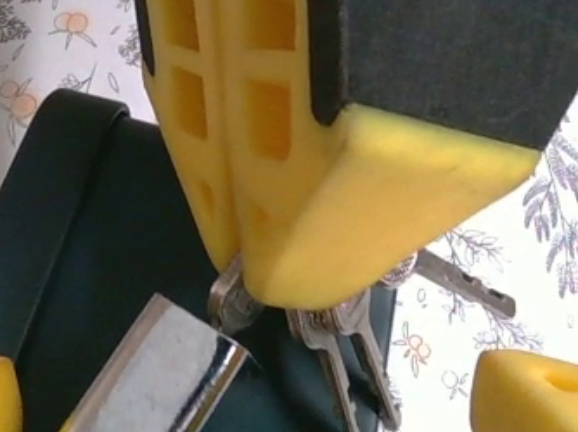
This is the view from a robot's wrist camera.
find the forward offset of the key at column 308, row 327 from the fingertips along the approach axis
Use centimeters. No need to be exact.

Approx. 1 cm

